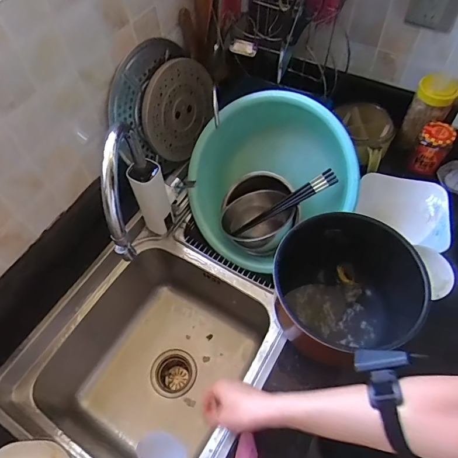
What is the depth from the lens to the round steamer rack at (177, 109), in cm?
84.4
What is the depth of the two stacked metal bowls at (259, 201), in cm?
84.6
